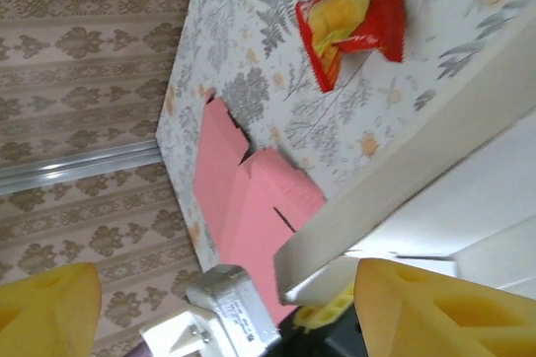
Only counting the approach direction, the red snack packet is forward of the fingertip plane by 18.2 centimetres.
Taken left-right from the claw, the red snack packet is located 10.2 centimetres right.
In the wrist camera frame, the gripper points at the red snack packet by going up.
